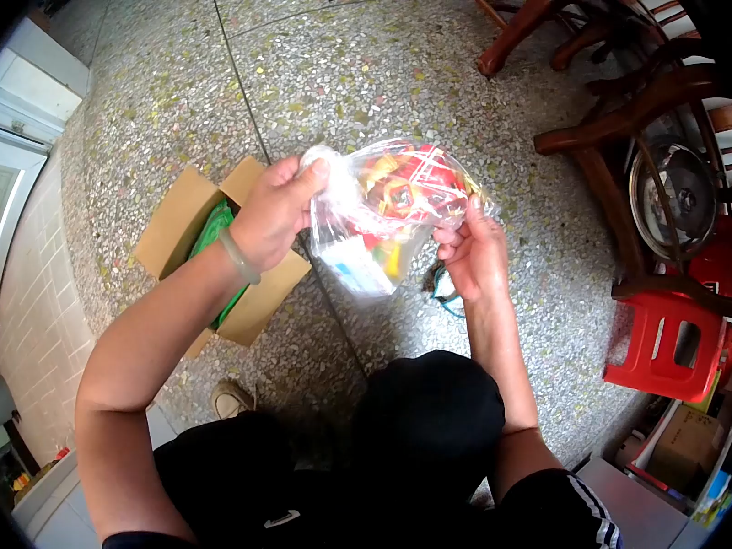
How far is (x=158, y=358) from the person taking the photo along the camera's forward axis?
17.5cm

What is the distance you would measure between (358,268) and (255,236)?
123 millimetres

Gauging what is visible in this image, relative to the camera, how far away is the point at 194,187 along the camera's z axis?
32.3cm

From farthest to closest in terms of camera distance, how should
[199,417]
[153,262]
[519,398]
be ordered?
[199,417]
[153,262]
[519,398]

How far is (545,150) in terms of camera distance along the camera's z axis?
56.2cm

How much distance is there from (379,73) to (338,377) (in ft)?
2.19

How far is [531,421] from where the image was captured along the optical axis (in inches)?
10.89

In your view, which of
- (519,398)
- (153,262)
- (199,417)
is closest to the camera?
(519,398)

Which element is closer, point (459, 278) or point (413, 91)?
point (459, 278)

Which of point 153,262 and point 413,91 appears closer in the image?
point 153,262

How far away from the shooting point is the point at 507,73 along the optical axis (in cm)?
55.5

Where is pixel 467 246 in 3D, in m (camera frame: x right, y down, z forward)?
(0.118, -0.033, 0.312)

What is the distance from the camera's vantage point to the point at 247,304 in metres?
0.34

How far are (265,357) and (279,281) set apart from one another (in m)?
0.23

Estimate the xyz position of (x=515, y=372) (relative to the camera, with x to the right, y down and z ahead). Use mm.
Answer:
(175, 114, 280)

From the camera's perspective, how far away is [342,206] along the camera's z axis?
0.850 ft

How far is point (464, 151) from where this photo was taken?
549mm

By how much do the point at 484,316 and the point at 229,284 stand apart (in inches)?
10.19

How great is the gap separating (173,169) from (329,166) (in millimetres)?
463

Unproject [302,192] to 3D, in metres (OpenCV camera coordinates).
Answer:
(-0.055, -0.071, 0.232)

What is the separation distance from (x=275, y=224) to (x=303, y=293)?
32.0 centimetres

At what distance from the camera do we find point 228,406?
0.48 m
